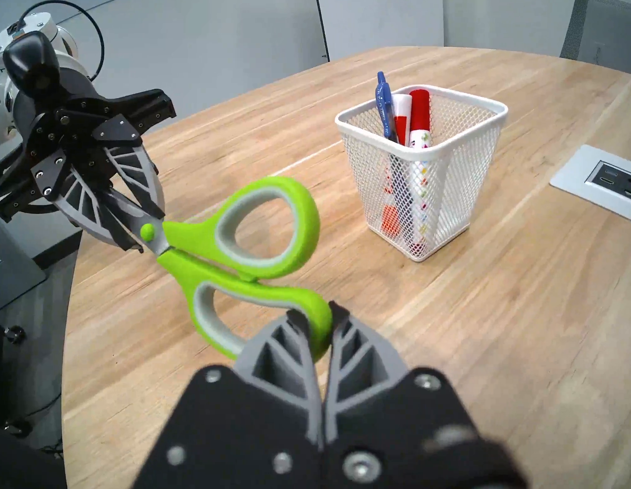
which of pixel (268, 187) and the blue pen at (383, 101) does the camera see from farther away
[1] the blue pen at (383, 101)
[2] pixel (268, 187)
1
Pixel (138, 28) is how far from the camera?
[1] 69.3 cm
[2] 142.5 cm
2
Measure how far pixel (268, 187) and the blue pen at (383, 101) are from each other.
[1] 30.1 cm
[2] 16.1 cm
2
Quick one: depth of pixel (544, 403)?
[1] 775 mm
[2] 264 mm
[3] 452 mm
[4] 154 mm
4
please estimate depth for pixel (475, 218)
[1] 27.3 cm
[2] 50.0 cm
1
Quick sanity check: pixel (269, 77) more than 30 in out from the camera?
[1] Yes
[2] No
1
